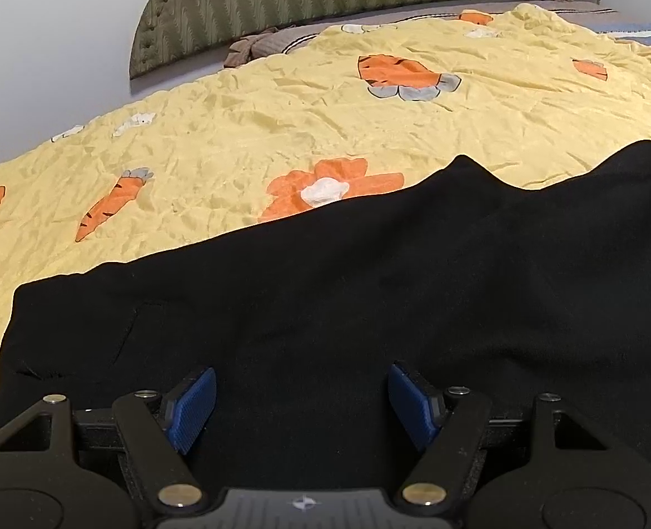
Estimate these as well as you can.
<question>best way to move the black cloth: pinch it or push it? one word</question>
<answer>Pinch</answer>
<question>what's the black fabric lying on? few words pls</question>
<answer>the yellow printed bedding</answer>
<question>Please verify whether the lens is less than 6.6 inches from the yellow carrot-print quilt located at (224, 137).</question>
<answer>no</answer>
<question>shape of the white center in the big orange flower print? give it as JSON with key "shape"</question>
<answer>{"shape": "roundish"}</answer>
